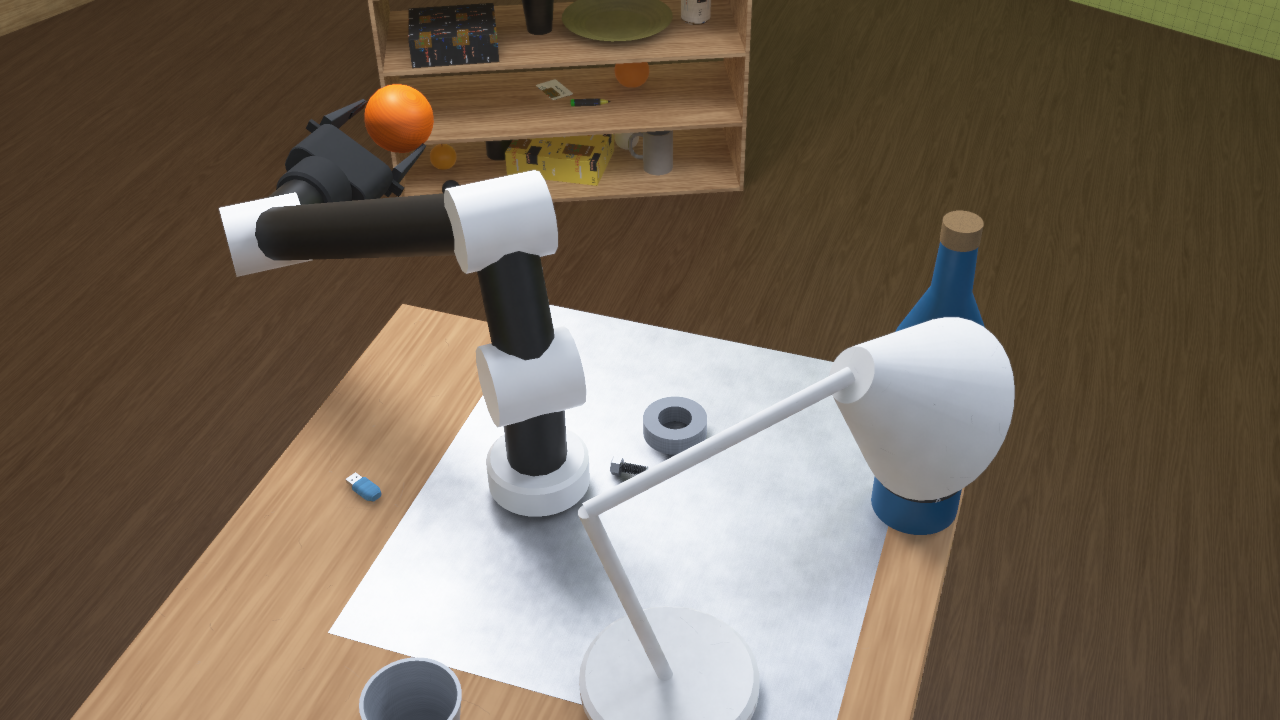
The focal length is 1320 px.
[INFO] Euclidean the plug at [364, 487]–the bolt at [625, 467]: 0.24 m
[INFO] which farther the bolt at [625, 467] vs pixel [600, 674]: The bolt at [625, 467]
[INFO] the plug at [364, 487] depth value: 1.19 m
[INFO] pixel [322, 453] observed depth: 1.24 m
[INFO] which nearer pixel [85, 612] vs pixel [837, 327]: Pixel [85, 612]
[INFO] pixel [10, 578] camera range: 2.19 m
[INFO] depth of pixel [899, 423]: 0.88 m
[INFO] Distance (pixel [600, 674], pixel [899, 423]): 0.32 m
